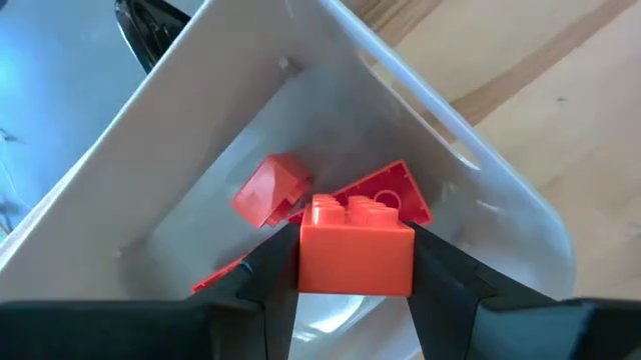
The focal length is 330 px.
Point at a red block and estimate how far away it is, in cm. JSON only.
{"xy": [357, 243], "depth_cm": 8.8}
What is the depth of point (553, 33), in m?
0.151
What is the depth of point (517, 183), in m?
0.087
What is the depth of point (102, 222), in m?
0.151
